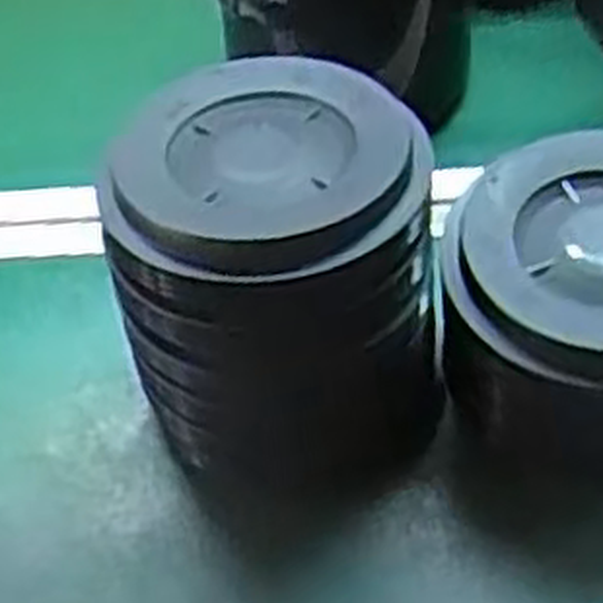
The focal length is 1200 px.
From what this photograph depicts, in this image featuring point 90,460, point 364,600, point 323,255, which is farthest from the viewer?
point 90,460

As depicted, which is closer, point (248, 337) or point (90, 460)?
point (248, 337)

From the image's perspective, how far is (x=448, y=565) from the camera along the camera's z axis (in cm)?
46.5

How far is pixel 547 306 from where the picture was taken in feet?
1.444

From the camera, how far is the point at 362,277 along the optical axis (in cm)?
41.3

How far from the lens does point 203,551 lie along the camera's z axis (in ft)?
1.546

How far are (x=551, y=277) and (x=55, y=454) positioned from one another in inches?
8.50

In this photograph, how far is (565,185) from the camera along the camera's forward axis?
474 millimetres

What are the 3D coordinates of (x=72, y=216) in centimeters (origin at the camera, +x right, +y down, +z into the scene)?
(-11.3, -4.2, 59.2)

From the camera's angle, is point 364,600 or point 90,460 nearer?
point 364,600

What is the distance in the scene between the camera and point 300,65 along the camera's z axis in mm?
462

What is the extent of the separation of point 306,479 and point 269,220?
0.124m

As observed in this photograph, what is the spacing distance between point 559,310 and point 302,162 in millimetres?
108

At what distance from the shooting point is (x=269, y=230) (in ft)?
1.331

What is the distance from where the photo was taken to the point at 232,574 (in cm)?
46.2

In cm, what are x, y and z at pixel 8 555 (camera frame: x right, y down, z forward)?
(-11.4, 9.9, 46.8)

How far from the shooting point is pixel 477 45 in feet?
2.134

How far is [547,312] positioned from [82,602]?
8.05 inches

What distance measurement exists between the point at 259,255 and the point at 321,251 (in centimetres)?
2.2

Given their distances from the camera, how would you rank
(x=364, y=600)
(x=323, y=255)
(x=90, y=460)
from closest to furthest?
(x=323, y=255) < (x=364, y=600) < (x=90, y=460)

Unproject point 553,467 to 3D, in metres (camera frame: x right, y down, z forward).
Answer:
(0.102, 0.068, 0.491)

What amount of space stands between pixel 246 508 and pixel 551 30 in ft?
1.106

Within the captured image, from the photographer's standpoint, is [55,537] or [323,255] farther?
[55,537]
